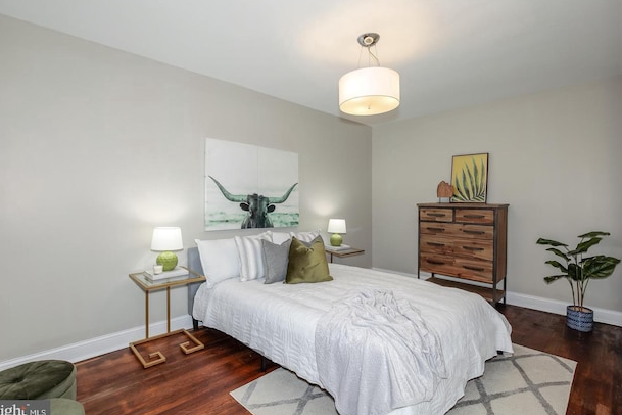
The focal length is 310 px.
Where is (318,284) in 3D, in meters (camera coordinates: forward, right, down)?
(2.78, 0.06, 0.70)

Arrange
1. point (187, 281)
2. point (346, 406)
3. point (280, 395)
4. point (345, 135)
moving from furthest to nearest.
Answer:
point (345, 135) → point (187, 281) → point (280, 395) → point (346, 406)

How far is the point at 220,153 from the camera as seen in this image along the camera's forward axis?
3.38 meters

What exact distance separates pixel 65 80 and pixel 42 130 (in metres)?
0.46

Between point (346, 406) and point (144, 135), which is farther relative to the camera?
point (144, 135)

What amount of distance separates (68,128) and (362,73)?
7.82ft

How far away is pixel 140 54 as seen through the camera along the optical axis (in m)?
2.81

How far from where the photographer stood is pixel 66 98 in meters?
2.46

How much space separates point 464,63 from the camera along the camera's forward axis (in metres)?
2.98

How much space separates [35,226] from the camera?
2.33 m

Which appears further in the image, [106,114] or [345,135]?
[345,135]

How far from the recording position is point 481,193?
4.18 meters

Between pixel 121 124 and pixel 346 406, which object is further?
pixel 121 124

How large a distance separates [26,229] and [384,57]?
329 centimetres

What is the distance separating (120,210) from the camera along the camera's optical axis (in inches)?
107

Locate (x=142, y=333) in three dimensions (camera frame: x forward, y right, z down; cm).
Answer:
(288, -159, 119)

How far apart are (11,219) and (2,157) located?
452mm

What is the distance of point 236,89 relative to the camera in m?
3.52

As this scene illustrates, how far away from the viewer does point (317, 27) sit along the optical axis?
2.35 metres

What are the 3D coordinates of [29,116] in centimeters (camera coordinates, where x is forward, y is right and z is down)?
(230, -215, -70)

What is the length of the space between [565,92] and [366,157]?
266cm

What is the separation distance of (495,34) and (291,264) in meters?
2.58

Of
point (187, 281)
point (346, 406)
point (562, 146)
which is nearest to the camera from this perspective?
point (346, 406)
